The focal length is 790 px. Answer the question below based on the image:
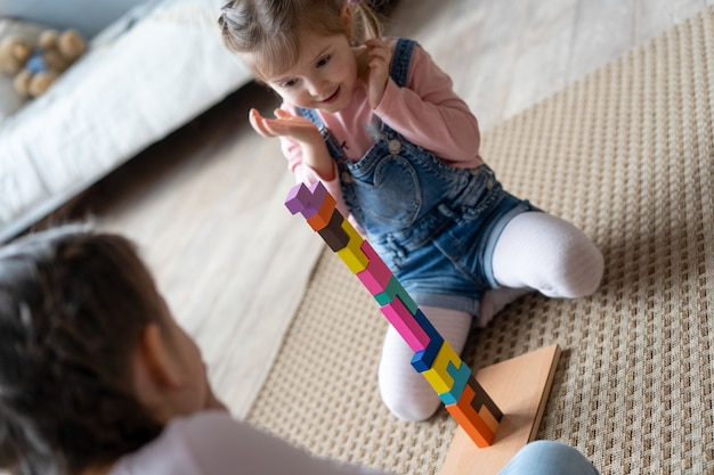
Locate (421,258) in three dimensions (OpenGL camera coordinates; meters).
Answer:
(0.09, -0.03, -1.15)

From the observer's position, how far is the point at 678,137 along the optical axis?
1202mm

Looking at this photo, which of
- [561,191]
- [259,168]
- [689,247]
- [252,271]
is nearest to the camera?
[689,247]

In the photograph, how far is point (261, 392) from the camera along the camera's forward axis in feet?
4.45

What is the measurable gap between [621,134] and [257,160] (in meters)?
1.01

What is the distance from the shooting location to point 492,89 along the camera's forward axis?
1.68 m

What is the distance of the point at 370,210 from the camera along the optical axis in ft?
3.68

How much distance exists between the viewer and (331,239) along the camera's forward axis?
85 cm

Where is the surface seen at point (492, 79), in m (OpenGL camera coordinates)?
(0.29, 0.34, -1.71)

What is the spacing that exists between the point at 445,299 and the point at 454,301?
13 mm

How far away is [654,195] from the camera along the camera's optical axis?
3.75 feet

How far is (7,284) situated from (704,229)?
33.3 inches

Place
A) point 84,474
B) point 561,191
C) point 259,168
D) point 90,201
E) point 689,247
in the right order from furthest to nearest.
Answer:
point 90,201 → point 259,168 → point 561,191 → point 689,247 → point 84,474

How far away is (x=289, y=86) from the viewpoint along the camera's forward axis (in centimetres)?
101

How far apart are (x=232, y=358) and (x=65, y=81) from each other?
1.27 m

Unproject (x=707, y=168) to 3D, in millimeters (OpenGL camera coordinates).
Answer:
(494, 98, -1108)

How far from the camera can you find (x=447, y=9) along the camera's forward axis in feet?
6.84

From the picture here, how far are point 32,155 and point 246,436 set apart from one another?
1.90m

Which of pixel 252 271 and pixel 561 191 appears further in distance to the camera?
pixel 252 271

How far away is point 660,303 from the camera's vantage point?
985 millimetres

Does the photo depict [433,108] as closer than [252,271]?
Yes

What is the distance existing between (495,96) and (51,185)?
50.9 inches
